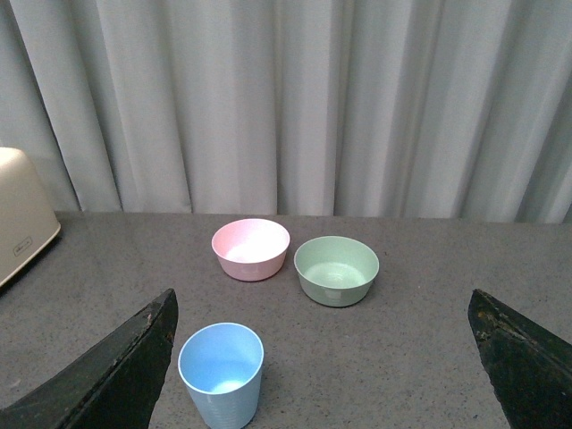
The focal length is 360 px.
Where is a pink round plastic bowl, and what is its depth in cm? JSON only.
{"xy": [248, 246], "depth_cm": 60.1}
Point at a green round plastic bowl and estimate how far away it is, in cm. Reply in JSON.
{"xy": [336, 267], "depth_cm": 55.1}
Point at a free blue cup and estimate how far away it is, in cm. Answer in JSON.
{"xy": [221, 357], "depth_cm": 37.1}
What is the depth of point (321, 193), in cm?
68.8
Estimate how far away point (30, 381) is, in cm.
39.4
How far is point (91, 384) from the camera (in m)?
0.064
